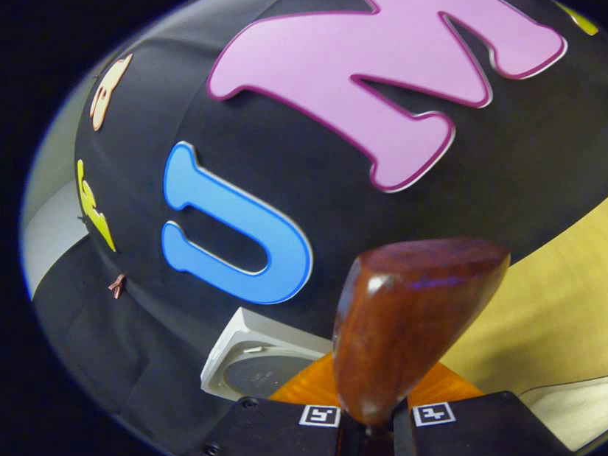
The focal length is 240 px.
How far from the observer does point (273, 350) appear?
0.776 feet

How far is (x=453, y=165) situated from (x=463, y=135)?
4.3cm

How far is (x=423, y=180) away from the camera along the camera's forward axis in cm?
23.8

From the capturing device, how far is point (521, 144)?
0.169 meters

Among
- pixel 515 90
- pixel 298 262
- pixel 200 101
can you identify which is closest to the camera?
pixel 515 90

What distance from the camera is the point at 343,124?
218 mm

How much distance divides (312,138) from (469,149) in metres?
0.172

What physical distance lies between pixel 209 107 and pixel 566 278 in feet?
1.940

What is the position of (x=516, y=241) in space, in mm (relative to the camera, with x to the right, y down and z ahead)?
(330, 19, 260)

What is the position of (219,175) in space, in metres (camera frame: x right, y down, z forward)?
(-0.114, -0.077, 0.292)

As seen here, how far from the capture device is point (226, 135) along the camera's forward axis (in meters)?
0.257

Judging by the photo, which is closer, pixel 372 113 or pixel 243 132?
pixel 372 113

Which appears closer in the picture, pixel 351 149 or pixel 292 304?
pixel 351 149

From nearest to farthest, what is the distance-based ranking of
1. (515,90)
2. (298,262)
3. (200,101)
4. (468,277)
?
(468,277), (515,90), (200,101), (298,262)

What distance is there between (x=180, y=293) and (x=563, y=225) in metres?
0.731

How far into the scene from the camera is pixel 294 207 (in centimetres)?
30.1

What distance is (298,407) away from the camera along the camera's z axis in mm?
62

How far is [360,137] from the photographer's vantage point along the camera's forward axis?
223 millimetres

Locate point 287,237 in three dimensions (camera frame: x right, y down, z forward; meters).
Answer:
(-0.024, 0.015, 0.330)

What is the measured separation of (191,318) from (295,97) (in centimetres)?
48.4

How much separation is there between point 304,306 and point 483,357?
1.137 ft

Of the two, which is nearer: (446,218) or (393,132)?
(393,132)

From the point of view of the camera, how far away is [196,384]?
0.471 meters
